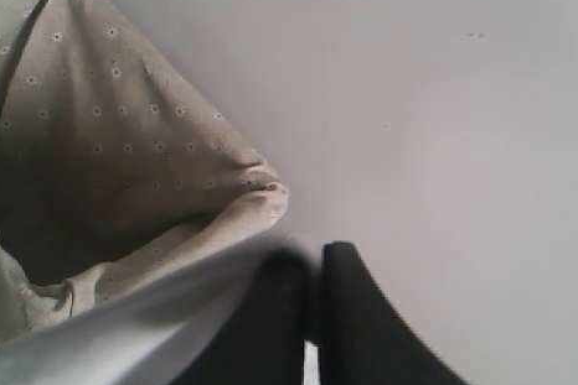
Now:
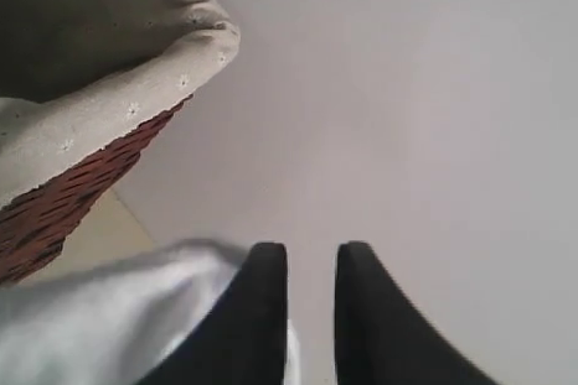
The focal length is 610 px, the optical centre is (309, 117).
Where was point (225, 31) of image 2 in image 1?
[276, 191]
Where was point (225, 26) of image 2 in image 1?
[276, 187]
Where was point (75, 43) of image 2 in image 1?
[139, 199]
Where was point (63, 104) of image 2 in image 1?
[152, 268]
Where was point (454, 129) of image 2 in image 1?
[484, 277]
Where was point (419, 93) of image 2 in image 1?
[450, 243]
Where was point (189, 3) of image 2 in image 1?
[245, 166]
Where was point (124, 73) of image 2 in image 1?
[197, 236]
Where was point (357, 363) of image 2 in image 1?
on the gripper
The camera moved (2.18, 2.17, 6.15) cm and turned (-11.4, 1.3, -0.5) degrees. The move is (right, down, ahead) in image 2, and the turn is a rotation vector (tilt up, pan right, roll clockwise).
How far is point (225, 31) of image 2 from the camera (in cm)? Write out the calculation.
Same point in image 1: (276, 191)
Lens distortion: small
Corrected for the turn = (276, 191) rotated by (11.4, -1.3, 0.5) degrees = (262, 69)
Shift in y = 69 - 31 = 38 px
Pixels from centre = 69 - 117 = -48 px
Depth = (focal length · move down - pixels from centre · move ahead) / shift = (610 · 2.17 - (-48) · 6.15) / 38 = (1323.7 - (-295.2)) / 38 = 1618.9 / 38 = 42.6 cm
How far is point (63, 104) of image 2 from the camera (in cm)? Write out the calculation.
Same point in image 1: (152, 268)
Lens distortion: small
Corrected for the turn = (152, 268) rotated by (11.4, -1.3, 0.5) degrees = (141, 143)
Shift in x = 141 - 63 = 78 px
Pixels from centre = 141 - 309 = -168 px
Depth = (focal length · move right - pixels from centre · move ahead) / shift = (610 · 2.18 - (-168) · 6.15) / 78 = (1329.8 - (-1033.2)) / 78 = 2363 / 78 = 30.3 cm
